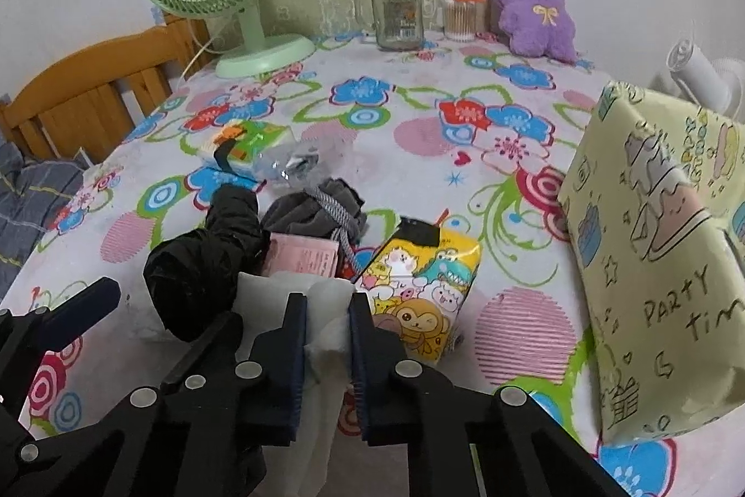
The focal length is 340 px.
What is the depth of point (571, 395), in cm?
11.3
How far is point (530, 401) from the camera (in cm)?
6.0
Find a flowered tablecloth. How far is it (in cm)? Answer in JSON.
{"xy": [440, 138], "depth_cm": 27.4}
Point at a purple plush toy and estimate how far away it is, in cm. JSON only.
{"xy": [536, 6], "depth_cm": 36.7}
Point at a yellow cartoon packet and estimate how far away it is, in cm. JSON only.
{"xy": [420, 287], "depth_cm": 14.5}
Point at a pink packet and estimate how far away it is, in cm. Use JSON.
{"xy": [303, 258], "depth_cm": 16.5}
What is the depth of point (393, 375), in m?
0.075
